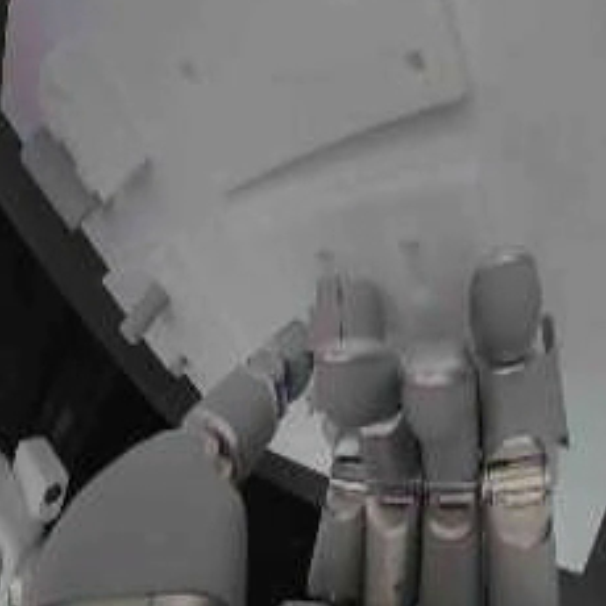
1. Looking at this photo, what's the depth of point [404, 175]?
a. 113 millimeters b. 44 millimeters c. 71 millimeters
a
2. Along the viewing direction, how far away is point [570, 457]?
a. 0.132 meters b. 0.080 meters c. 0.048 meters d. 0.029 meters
a
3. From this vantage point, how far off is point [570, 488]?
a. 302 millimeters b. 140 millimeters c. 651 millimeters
b
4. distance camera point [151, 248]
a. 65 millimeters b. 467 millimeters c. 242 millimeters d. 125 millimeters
c
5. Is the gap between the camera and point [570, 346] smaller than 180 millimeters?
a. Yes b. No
a
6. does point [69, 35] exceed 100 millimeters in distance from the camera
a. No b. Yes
b
